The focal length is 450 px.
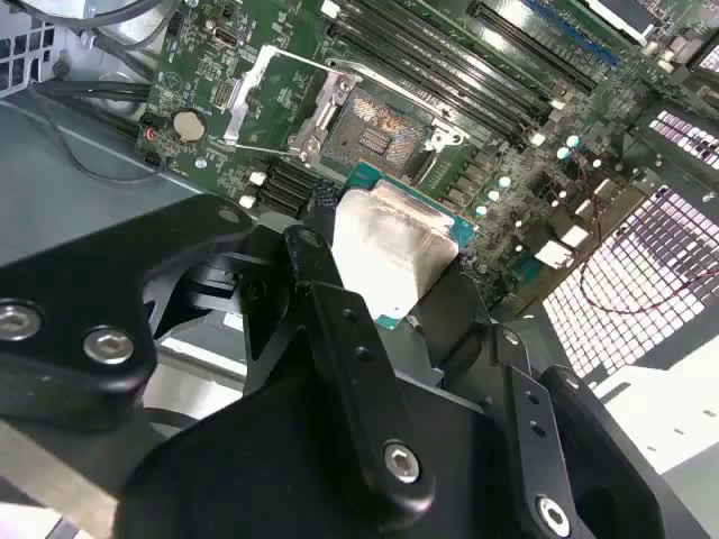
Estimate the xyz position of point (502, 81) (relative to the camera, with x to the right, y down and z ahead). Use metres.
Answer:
(0.090, -0.115, 0.274)

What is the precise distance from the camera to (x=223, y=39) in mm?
255

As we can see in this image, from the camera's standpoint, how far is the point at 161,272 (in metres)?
0.080

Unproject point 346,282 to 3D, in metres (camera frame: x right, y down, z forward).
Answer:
(-0.004, 0.005, 0.153)

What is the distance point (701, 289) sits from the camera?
0.225 metres

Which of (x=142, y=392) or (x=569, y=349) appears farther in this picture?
(x=569, y=349)

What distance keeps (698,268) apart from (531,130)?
0.396 feet

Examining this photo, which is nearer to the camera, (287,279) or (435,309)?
(287,279)

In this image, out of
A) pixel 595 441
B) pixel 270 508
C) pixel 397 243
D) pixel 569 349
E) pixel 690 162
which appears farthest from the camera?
pixel 569 349

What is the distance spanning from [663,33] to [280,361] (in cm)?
28.0

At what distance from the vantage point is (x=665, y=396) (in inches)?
9.07

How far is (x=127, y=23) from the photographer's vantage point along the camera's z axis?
10.81 inches

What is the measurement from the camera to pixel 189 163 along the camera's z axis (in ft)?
1.027

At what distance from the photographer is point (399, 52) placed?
266mm

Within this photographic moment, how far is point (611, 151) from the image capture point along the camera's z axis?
11.78 inches

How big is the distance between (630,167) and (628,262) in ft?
0.225

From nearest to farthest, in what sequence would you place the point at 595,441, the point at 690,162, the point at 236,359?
the point at 595,441 → the point at 236,359 → the point at 690,162

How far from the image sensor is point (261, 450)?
0.061 m

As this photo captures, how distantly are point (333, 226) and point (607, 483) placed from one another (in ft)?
0.290

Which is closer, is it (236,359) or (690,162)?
(236,359)

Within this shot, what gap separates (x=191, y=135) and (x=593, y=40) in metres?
0.256

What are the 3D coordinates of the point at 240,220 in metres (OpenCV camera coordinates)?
(-0.027, -0.011, 0.104)

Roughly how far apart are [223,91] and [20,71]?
0.373ft
